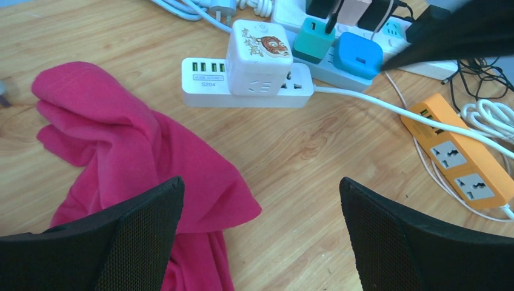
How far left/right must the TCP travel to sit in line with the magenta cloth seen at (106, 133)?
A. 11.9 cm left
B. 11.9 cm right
A

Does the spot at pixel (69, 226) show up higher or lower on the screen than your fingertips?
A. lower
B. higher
A

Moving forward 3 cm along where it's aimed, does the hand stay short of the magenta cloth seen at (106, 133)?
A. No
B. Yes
B

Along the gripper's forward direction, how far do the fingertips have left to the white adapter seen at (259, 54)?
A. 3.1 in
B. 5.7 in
B

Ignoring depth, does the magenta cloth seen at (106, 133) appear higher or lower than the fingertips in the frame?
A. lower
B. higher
B

